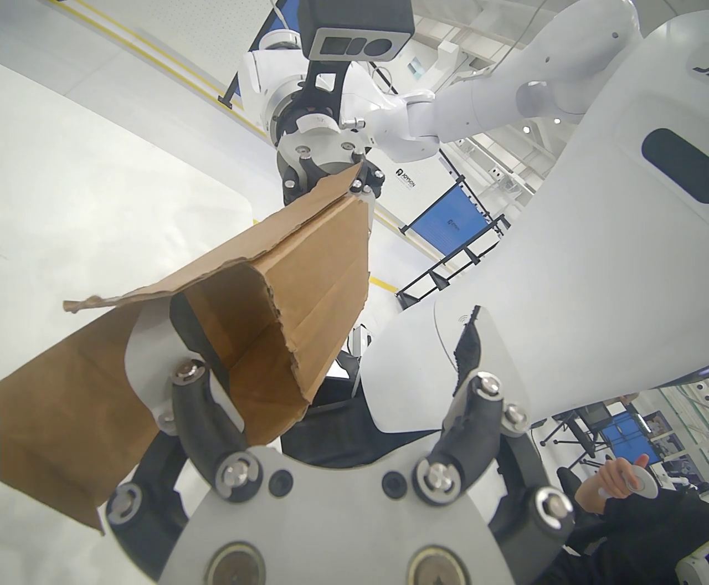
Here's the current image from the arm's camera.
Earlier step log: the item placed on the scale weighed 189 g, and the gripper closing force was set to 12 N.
How much more remote from the camera is the surface at [124, 109] than the surface at [328, 68]? (in mm) A rough figure will do. Answer in a sentence. The gap is 1277 mm.
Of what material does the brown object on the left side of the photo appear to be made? It appears to be made of corrugated cardboard.
Going by depth from the camera, is the surface at [611, 285] the nearer one relative to the carton near [311, 266]? no
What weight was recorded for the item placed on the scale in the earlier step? The recorded weight was 189 g.
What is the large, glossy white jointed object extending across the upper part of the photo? It is a robotic arm.
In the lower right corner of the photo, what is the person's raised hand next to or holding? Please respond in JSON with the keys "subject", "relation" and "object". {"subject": "hand", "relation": "holding", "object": "white rounded object"}
Say how far the carton near [311, 266] is from the surface at [611, 285]. (in mm) A rough figure will do. Tell me briefly. Roughly 255 mm.
